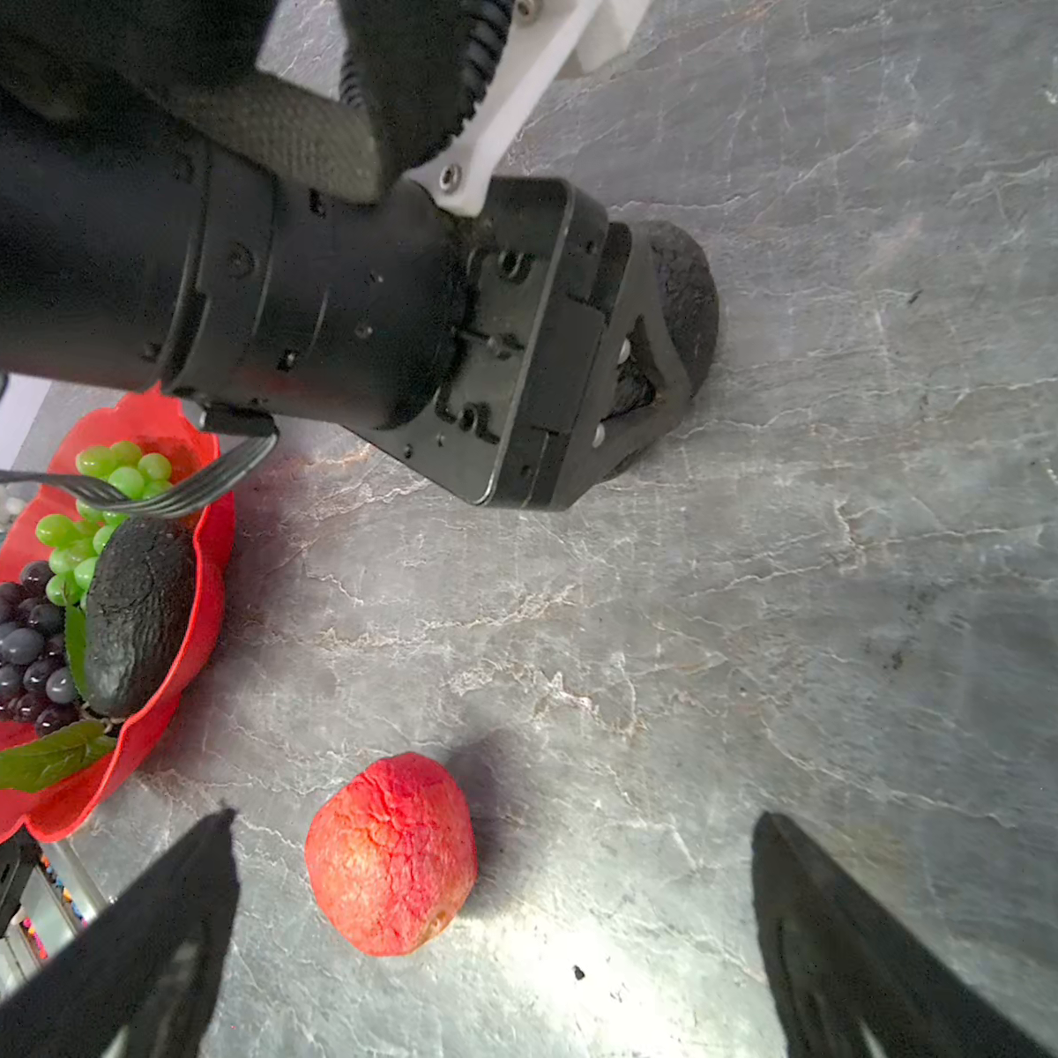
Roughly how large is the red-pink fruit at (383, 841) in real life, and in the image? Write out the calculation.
Actual size ≈ 5.3 cm
Edges: (339, 791), (452, 919)
Size in pixels = √((452 − 339)² + (919 − 791)²) = 171 px
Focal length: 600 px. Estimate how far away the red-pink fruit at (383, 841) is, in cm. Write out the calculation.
Depth = focal length × actual size / size in pixels = 600 × 5.3 / 171 = 18.6 cm
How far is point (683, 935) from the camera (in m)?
0.179
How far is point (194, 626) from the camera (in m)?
0.272
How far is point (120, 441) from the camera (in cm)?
37.8
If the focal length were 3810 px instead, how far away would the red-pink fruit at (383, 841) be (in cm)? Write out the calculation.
Depth = focal length × actual size / size in pixels = 3810 × 5.3 / 171 = 118.1 cm
